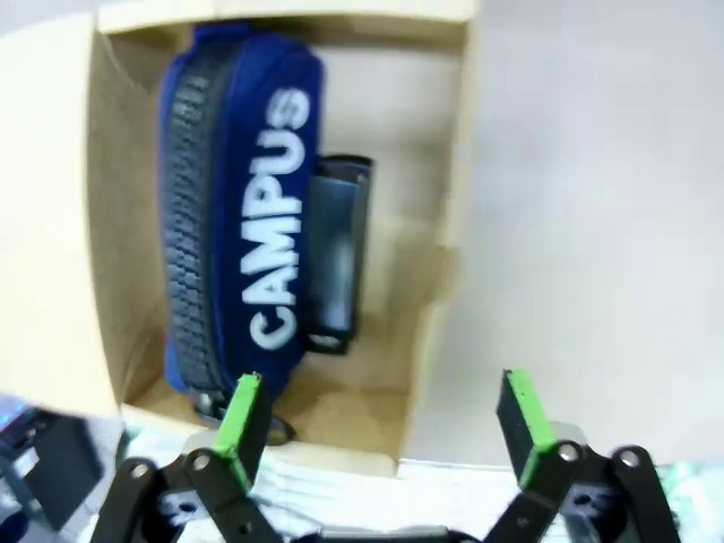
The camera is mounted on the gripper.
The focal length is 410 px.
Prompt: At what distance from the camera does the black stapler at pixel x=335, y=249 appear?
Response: 219 mm from the camera.

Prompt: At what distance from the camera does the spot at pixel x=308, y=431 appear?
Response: 229 mm from the camera.

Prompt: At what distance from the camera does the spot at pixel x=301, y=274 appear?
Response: 220 mm from the camera.

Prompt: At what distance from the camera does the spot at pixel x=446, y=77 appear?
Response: 216 mm from the camera.

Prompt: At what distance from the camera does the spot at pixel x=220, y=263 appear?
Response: 172 mm from the camera.

